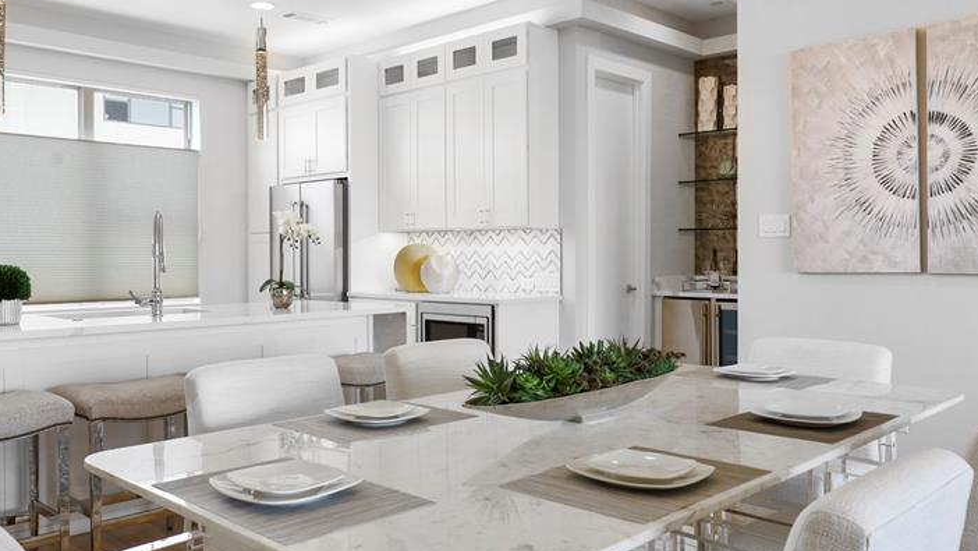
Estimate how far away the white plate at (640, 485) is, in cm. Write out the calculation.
Edges: (569, 472), (714, 468)
Actual span ~ 24.3 cm
Apparent span = sqrt((714 - 569)**2 + (472 - 468)**2) = 145 px
Focal length ~ 840 px
Depth = focal length * actual span / apparent span = 840 * 24.3 / 145 = 140.8 cm
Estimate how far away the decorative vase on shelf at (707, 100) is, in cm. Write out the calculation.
Edges: (708, 76), (706, 131)
Actual span ~ 38.7 cm
Apparent span = sqrt((708 - 706)**2 + (131 - 76)**2) = 55 px
Depth = focal length * actual span / apparent span = 840 * 38.7 / 55 = 591.1 cm
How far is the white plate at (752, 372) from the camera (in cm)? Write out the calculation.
Edges: (714, 371), (792, 376)
Actual span ~ 23.5 cm
Apparent span = sqrt((792 - 714)**2 + (376 - 371)**2) = 78 px
Depth = focal length * actual span / apparent span = 840 * 23.5 / 78 = 253.1 cm
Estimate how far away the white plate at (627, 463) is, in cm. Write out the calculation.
Edges: (575, 461), (692, 471)
Actual span ~ 20.4 cm
Apparent span = sqrt((692 - 575)**2 + (471 - 461)**2) = 117 px
Depth = focal length * actual span / apparent span = 840 * 20.4 / 117 = 146.5 cm
